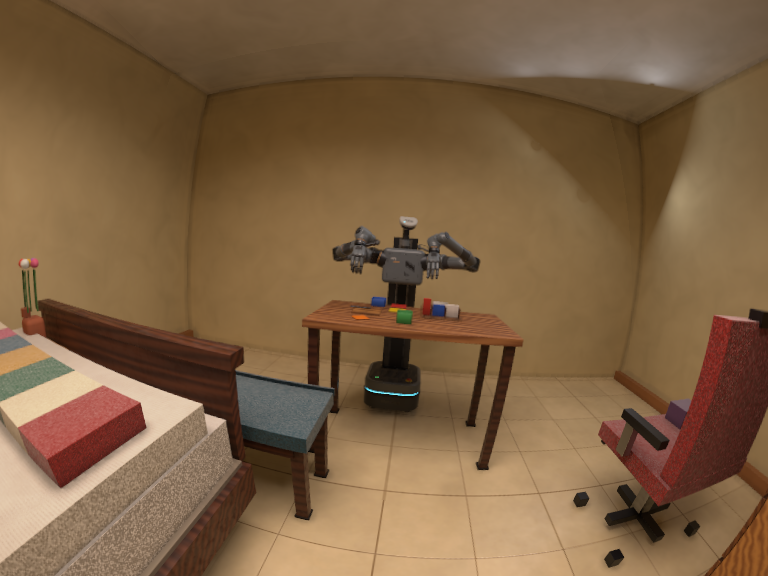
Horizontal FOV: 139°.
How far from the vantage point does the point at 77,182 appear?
5.103ft

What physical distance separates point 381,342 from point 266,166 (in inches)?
86.21

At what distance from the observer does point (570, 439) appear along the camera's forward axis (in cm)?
180.1

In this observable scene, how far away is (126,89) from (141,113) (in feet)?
1.040

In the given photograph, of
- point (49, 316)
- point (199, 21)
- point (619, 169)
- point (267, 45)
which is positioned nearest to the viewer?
point (49, 316)

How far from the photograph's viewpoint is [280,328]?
10.497ft

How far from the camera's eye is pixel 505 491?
4.457 feet

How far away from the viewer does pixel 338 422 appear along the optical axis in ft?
6.637

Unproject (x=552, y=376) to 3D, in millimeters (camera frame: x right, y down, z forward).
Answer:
(1813, 952, 2975)

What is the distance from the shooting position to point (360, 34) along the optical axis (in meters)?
2.022

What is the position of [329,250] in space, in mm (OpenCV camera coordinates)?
(-533, -367, 3043)

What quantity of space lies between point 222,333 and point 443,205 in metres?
2.783

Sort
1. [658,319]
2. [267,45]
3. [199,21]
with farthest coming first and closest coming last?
[658,319] > [267,45] > [199,21]

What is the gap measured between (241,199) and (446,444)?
3017 mm

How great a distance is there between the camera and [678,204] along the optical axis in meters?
2.029

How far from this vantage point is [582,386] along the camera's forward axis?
8.868ft

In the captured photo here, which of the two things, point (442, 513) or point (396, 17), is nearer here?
point (442, 513)

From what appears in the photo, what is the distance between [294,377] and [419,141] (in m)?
2.503

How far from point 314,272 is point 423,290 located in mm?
1087

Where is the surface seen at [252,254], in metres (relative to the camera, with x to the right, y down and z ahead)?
(-1.391, -0.354, 3.130)

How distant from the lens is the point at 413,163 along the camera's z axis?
2857 mm

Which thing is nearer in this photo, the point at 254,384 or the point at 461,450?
the point at 254,384

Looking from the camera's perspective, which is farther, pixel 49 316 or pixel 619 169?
pixel 619 169
